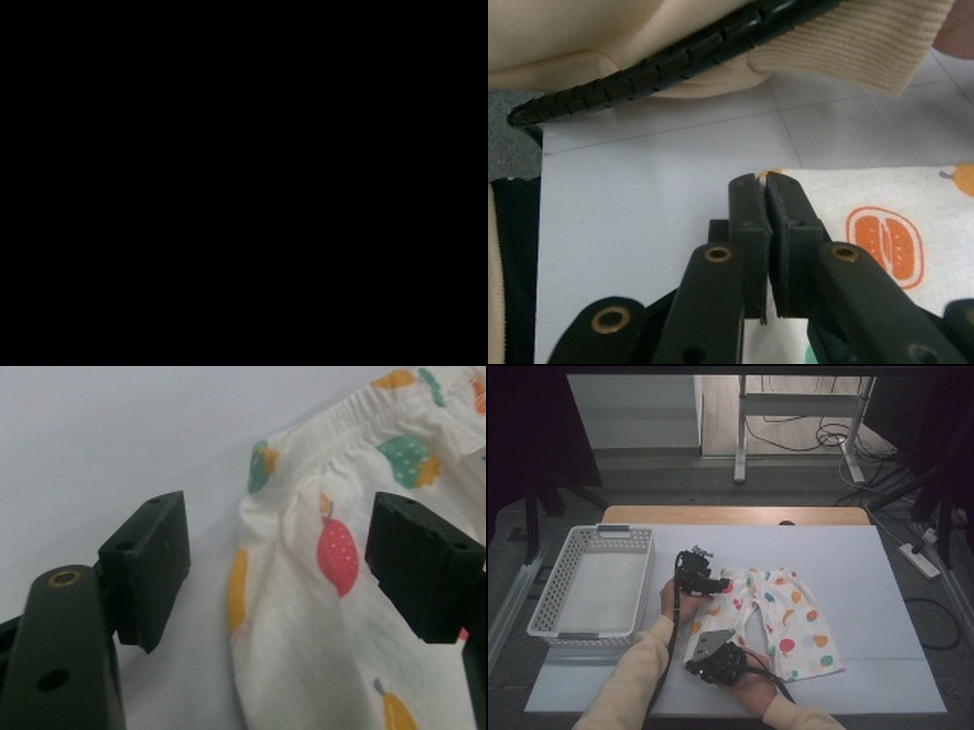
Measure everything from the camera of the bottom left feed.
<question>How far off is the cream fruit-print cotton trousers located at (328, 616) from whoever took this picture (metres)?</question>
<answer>Around 0.103m.</answer>
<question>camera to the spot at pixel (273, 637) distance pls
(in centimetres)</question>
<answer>It's about 10.7cm away.</answer>
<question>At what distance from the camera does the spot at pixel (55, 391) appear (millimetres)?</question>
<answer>It's about 135mm away.</answer>
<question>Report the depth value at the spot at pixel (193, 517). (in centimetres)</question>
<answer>Its depth is about 12.4cm.</answer>
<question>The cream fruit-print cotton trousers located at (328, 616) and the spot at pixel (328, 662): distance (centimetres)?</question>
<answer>About 1.4cm apart.</answer>
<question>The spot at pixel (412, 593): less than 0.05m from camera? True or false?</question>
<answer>false</answer>
